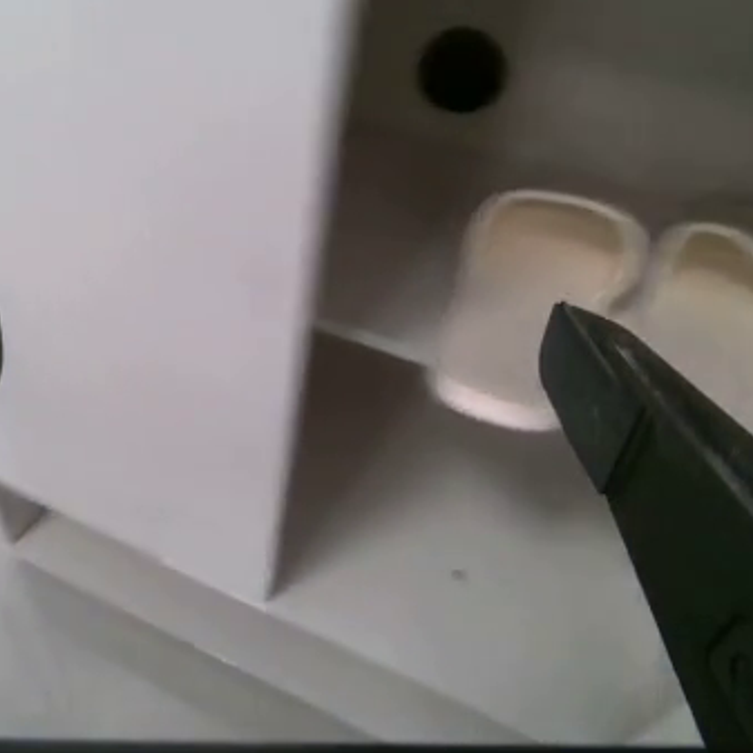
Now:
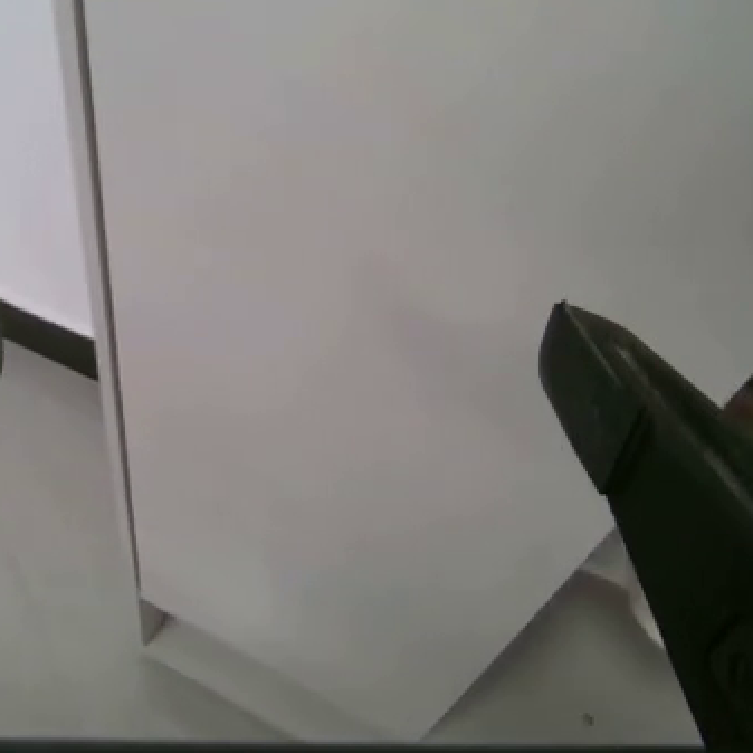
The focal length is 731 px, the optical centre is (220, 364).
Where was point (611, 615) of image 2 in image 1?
[495, 469]
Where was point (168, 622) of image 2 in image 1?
[44, 517]
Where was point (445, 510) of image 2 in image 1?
[167, 223]
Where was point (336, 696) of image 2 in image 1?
[182, 560]
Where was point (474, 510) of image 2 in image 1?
[192, 212]
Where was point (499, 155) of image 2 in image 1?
out of view
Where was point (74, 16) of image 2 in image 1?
out of view
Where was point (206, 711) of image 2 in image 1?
[77, 612]
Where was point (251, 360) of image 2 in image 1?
out of view
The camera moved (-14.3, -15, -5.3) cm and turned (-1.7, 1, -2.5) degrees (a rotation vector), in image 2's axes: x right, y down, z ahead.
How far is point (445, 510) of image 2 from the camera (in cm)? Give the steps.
Same point in image 1: (167, 223)
Lens distortion: small
With the camera's turn undone = (167, 223) rotated by (1.7, -1, 2.5) degrees = (161, 198)
Parallax in y = 198 − 510 = -312 px
Pixels from centre = 198 − 364 = -166 px
Depth = (focal length × move down − pixels from centre × move ahead) ÷ parallax = (731 × (-15) − (-166) × (-5.3)) ÷ (-312) = (-10965 − 879.8) ÷ (-312) = -11844.8 ÷ (-312) = 38.0 cm
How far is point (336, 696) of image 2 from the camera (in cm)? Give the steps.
Same point in image 1: (182, 560)
Lens distortion: small
With the camera's turn undone = (182, 560) rotated by (1.7, -1, 2.5) degrees = (162, 535)
Parallax in x = 162 − 336 = -174 px
Pixels from centre = 162 − 220 = -58 px
Depth = (focal length × move right − pixels from centre × move ahead) ÷ parallax = (731 × (-14.3) − (-58) × (-5.3)) ÷ (-174) = (-10453.3 − 307.4) ÷ (-174) = -10760.7 ÷ (-174) = 61.8 cm
